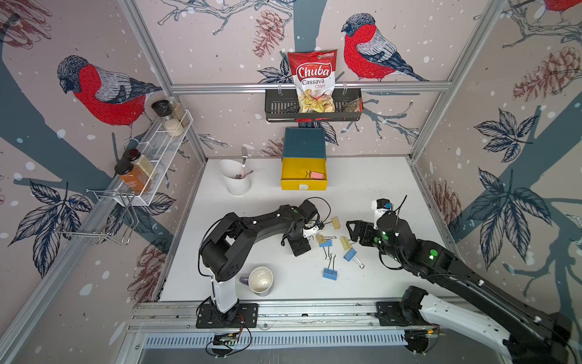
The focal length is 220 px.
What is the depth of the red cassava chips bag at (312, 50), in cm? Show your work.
True size ≈ 18.4 cm
Edge pixels: (287, 52), (337, 49)
Size in pixels = √((337 - 287)² + (52 - 49)²) = 50 px
Depth = focal length · true size / size in pixels = 220 · 18.4 / 50 = 81.0 cm
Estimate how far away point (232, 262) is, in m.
0.473
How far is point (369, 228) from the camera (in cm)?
64.2
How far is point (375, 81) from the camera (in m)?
0.967
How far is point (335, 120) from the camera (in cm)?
92.7
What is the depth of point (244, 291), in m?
0.779
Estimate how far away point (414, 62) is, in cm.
90.3
